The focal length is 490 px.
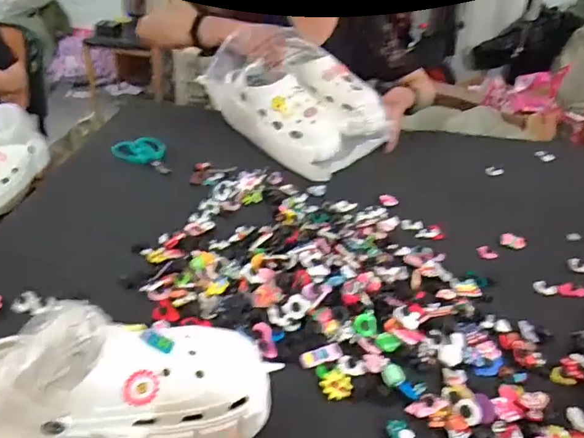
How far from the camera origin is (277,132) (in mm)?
864

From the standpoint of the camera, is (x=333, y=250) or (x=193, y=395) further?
(x=333, y=250)

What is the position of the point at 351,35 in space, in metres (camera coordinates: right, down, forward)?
(0.136, -0.420, 1.123)

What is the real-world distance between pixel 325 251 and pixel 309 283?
0.200ft

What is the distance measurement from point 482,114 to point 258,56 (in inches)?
35.41

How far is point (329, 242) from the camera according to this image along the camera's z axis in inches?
25.78

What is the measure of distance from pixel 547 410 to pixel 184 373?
33.7 cm

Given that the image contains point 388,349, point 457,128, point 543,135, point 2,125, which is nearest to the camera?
point 388,349

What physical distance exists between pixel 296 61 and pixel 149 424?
71.8 centimetres

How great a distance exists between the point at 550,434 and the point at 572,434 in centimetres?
2.3

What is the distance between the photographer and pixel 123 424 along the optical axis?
0.366 meters

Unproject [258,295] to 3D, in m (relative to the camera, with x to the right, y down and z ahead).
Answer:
(-0.039, 0.088, 0.563)

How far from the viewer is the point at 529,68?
2.287 meters

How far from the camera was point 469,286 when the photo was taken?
61.2 cm

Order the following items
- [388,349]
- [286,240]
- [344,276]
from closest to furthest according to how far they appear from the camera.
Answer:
1. [388,349]
2. [344,276]
3. [286,240]

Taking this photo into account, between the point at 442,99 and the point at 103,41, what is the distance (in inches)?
68.46

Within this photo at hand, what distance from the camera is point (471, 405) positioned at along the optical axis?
46.0 cm

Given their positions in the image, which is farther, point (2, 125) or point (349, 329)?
point (2, 125)

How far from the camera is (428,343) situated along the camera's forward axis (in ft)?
1.737

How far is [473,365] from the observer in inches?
20.19

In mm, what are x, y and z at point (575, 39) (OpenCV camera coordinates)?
(1396, -886, 2442)

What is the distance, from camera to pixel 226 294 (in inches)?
22.37

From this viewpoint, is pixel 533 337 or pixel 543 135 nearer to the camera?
pixel 533 337
